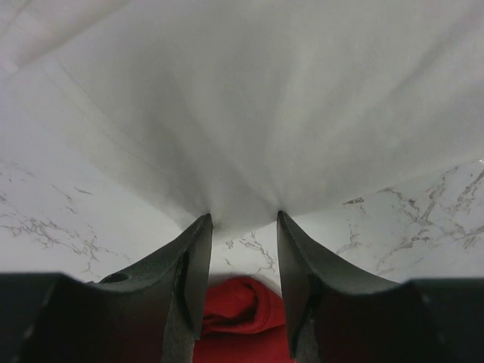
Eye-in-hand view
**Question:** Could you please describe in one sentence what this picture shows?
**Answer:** Two dark gripper fingers reach towards a large piece of pale cloth spread on a white marble-patterned surface, with a crumpled red item near the bottom.

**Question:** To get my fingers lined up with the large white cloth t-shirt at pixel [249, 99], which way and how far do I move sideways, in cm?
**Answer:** 0.3 cm to the right.

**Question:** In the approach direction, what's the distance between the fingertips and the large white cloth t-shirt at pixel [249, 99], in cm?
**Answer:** Around 1.5 cm.

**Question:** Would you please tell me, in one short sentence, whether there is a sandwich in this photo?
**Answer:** No, there is no sandwich in view.

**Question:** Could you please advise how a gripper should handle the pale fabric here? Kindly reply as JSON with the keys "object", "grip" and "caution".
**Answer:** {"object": "pale fabric", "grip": "Pinch a fold or edge gently between the fingertips and lift slowly.", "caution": "Avoid dragging or pulling hard, as the soft cloth may stretch or bunch up."}

